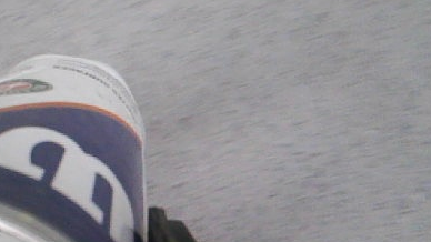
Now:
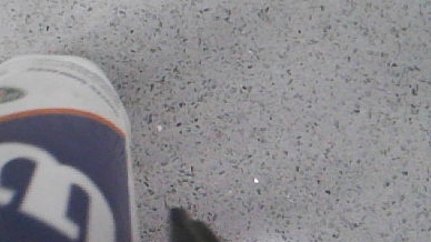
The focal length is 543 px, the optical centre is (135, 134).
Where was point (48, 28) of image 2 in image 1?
hidden
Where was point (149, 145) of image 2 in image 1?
hidden
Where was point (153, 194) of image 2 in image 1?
out of view
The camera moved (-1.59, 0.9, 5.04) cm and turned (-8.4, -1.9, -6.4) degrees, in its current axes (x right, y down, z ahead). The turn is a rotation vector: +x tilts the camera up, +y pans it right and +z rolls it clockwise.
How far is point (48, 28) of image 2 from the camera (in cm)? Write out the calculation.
Match in image 1: hidden, so can't triangulate
Estimated depth ≈ 29.9 cm
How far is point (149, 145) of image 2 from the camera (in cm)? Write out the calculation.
Match in image 1: hidden, so can't triangulate
Estimated depth ≈ 28.7 cm
